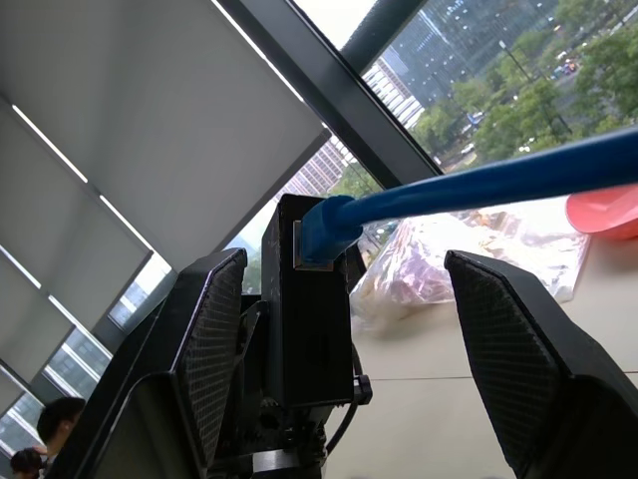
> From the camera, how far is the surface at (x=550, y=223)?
Looks like 19.1 inches.
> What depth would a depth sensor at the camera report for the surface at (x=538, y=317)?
The camera is 2.6 inches from the surface at (x=538, y=317).
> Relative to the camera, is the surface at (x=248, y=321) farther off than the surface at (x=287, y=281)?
yes
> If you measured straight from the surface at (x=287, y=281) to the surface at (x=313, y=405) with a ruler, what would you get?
Approximately 1.6 inches.
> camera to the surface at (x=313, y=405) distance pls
I'd estimate 5.1 inches.
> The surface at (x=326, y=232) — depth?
Approximately 4.2 inches.
